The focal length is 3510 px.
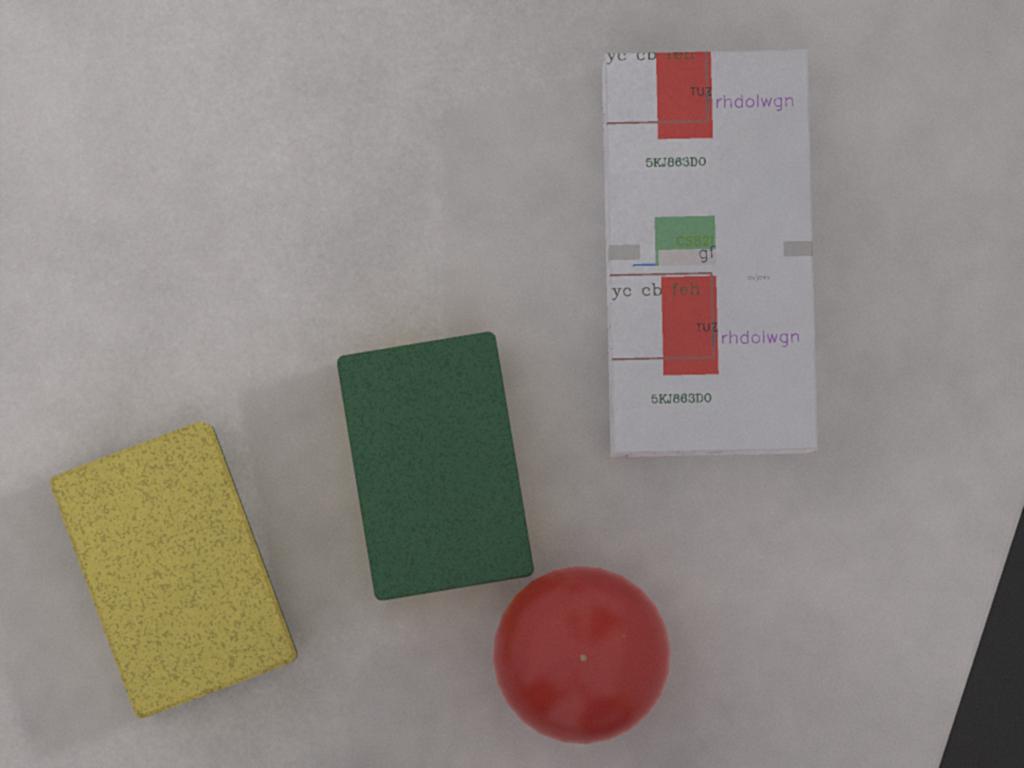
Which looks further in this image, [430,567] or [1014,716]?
[1014,716]

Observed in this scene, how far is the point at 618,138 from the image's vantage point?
1.48m

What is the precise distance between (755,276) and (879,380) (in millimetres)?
93

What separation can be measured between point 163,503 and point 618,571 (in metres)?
0.20

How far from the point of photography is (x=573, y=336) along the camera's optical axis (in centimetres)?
153.8

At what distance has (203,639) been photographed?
4.914ft

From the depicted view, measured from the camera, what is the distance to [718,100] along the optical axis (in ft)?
4.87

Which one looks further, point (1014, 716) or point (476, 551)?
point (1014, 716)

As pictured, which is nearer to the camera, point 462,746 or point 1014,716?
point 462,746

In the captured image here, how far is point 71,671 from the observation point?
1532mm

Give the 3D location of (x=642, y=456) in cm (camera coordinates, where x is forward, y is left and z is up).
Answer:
(153.1, -5.7, -3.2)

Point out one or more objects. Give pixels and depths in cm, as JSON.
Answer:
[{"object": "sponge", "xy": [435, 466], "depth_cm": 150.2}]

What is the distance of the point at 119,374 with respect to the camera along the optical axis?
5.047 ft

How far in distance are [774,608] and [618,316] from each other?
0.505 ft

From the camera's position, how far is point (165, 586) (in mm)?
1499

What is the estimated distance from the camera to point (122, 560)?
1.50 metres

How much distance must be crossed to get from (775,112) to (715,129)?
2.6cm

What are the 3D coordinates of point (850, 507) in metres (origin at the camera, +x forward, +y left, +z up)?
(1.534, -0.148, -0.054)
